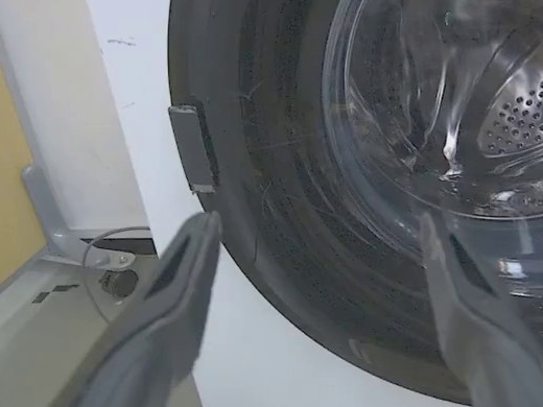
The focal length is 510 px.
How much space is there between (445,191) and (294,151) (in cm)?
13.6

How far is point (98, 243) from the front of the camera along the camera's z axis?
1.141 meters

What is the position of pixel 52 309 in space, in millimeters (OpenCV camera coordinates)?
(-424, 206, 1042)

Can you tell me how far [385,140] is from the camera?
385 mm

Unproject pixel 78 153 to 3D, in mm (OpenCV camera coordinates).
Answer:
(-381, -99, 1056)

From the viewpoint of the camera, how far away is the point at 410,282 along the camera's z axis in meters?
0.391

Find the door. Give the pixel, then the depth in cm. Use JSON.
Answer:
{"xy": [252, 148], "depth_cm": 35.0}

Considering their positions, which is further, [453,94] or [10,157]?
[10,157]

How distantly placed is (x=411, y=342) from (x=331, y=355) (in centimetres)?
8.6

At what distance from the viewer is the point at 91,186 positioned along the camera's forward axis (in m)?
1.091

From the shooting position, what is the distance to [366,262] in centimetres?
38.9

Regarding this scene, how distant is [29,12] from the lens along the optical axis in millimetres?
931

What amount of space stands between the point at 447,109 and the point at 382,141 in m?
0.055

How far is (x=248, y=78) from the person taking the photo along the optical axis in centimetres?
33.1

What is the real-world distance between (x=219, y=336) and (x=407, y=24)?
1.010 feet

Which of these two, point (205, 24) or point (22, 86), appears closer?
point (205, 24)

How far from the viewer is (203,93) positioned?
0.328m

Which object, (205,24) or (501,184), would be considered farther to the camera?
(501,184)
